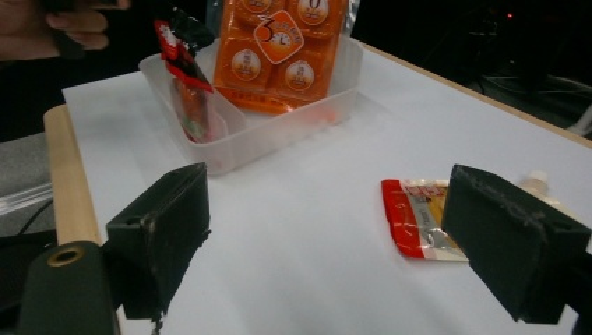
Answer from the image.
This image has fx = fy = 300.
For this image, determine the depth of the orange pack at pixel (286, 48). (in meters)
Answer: The depth is 0.372 m.
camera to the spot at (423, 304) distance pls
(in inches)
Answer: The spot at (423, 304) sits about 8.9 in away.
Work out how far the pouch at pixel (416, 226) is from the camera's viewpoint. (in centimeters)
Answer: 25.7 cm from the camera.
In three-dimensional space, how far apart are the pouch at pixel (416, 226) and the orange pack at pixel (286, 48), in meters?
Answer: Just about 0.254 m.
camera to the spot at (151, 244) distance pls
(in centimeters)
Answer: The depth is 6.2 cm.
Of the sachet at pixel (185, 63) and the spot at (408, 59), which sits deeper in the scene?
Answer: The spot at (408, 59) sits farther back.
